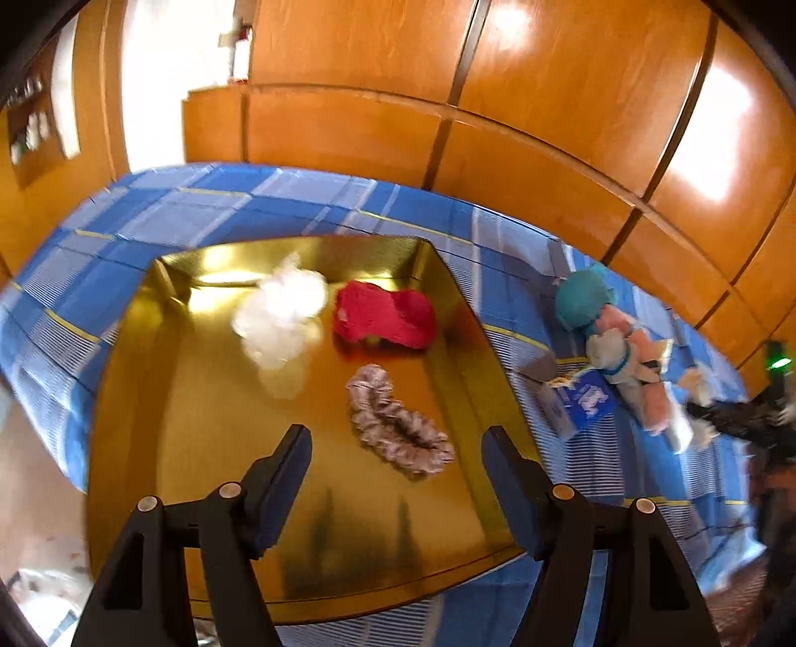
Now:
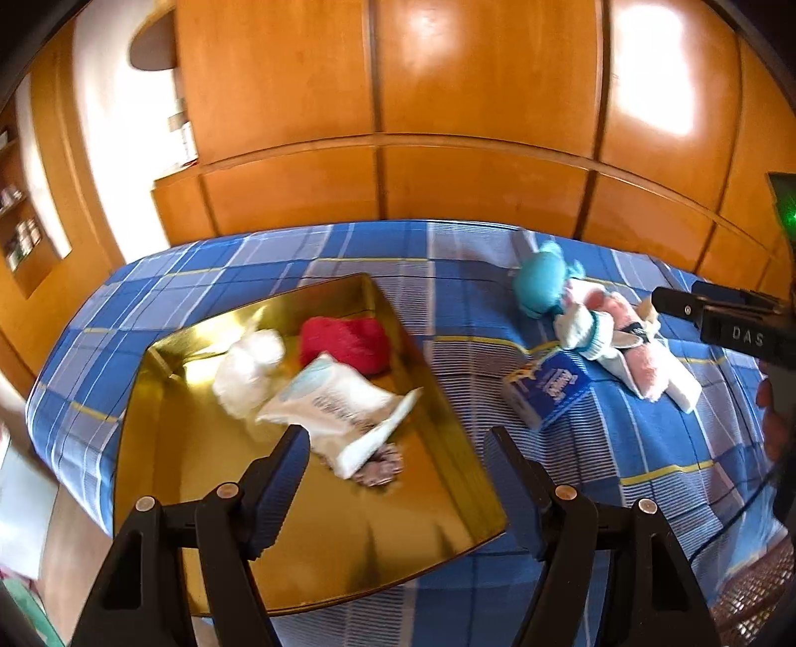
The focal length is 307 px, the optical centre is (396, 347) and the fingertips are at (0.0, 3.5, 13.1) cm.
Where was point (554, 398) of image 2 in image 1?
[586, 412]
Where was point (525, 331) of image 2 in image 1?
[555, 340]
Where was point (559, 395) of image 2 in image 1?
[590, 411]
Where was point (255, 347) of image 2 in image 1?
[294, 288]
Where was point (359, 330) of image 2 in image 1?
[404, 295]
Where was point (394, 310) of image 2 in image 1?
[457, 285]
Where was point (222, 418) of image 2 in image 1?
[236, 363]
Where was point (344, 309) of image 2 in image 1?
[390, 269]
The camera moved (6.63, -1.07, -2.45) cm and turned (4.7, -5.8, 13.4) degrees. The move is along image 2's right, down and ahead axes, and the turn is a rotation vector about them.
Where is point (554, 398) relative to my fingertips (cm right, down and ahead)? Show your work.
Same point in image 1: (586, 412)
Lens distortion: too large to triangulate
Estimated depth: about 22.4 cm
Right of the camera: about 12.9 cm
Down from the camera: about 4.1 cm
Offset = (right, down, depth) - fingertips = (12.9, 4.1, 22.4) - (0.0, 3.5, 13.1) = (12.9, 0.6, 9.3) cm
Between the fingers? no
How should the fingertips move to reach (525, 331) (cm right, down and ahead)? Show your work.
Same point in image 1: (555, 340)
Lens distortion: too large to triangulate
Estimated depth: about 31.8 cm
Right of the camera: about 14.3 cm
Down from the camera: about -1.9 cm
Offset = (right, down, depth) - fingertips = (14.3, -1.9, 31.8) - (0.0, 3.5, 13.1) = (14.3, -5.4, 18.7) cm
Between the fingers? no
